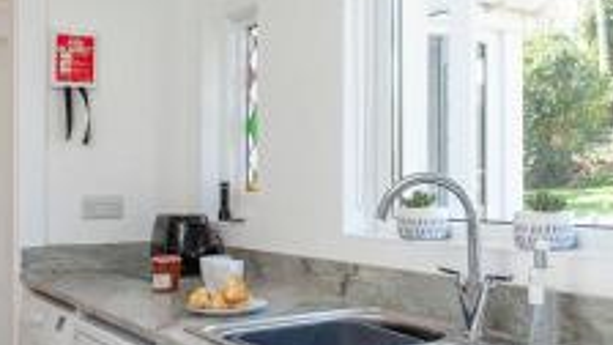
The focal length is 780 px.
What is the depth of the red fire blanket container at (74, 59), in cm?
290.4
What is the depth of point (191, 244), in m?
2.805
